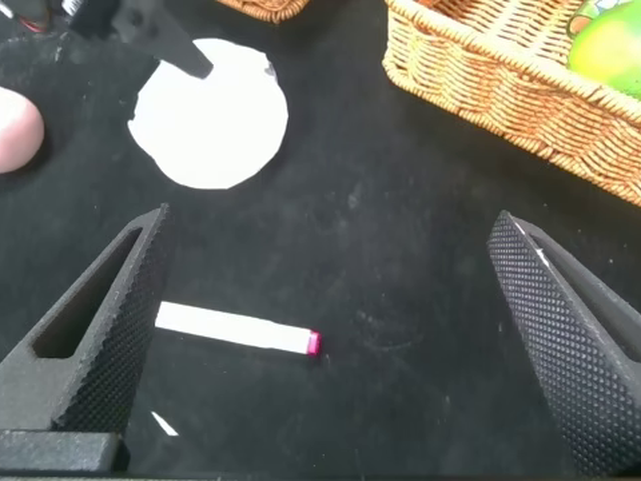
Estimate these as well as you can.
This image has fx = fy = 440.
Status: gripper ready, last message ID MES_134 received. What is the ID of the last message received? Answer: MES_134
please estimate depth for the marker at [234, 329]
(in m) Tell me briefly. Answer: Around 0.257m.
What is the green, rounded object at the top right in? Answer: The green, rounded object is in a wicker basket.
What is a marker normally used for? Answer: A marker is normally used for writing or drawing.
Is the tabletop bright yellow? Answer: No, the tabletop is black.
